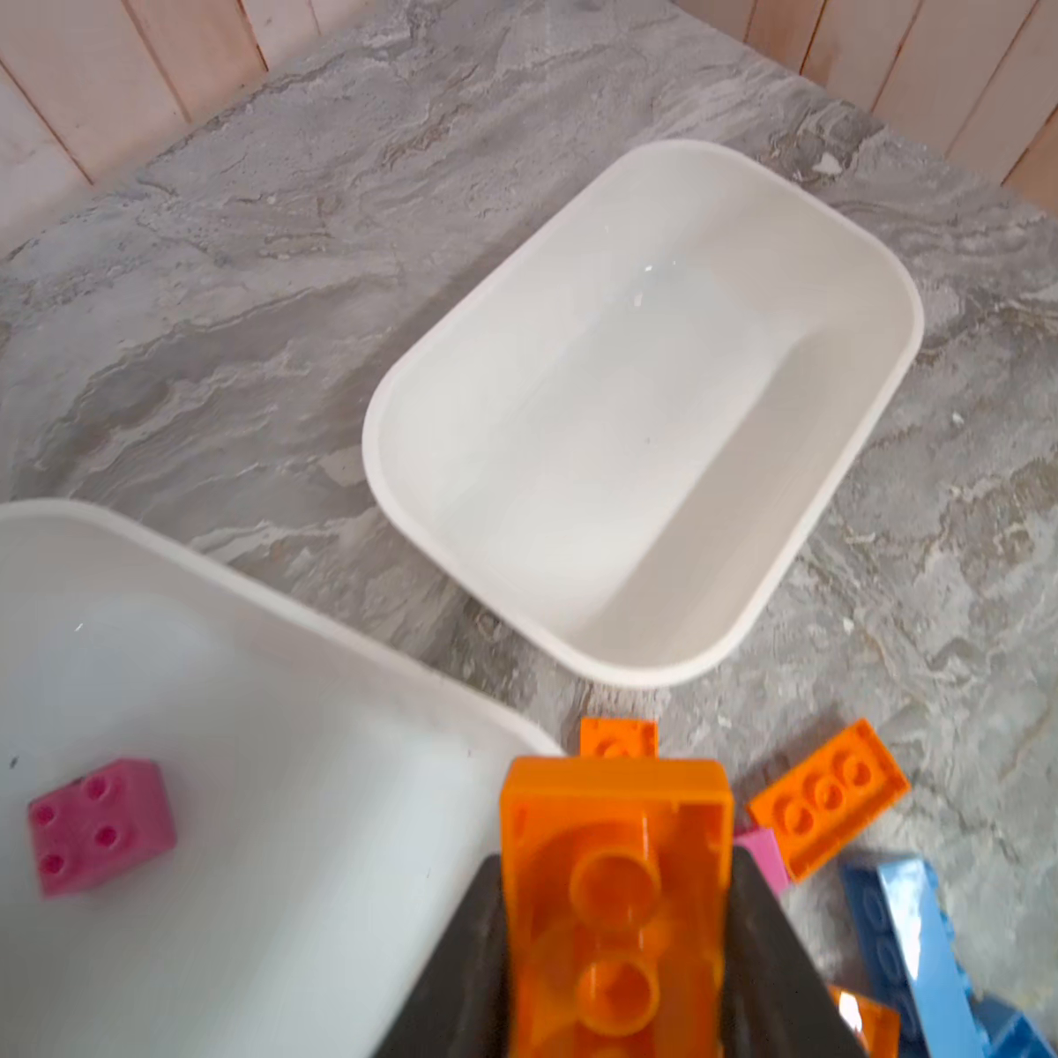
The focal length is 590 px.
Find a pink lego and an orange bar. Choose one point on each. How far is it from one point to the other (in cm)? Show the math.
Pink lego: at (103, 828), depth ≈ 19.9 cm
Orange bar: at (608, 736), depth ≈ 24.4 cm
Difference in the image plane ≈ 17.0 cm
Depth difference = 24.4 - 19.9 = 4.5 cm
Distance = √(difference in the image plane² + depth difference²) = √(17.0² + 4.5²) = 17.6 cm
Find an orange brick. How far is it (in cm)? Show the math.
Pixel: (614, 828)
Opposite edges: (506, 907), (725, 907)
Span in the image = 725 - 506 = 219 px
True span ≈ 3.0 cm
Depth = focal length · true span / span in the image = 590 · 3.0 / 219 = 8.1 cm
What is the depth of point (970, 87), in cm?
44.2
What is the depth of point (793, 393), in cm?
31.9
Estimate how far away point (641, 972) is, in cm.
7.6
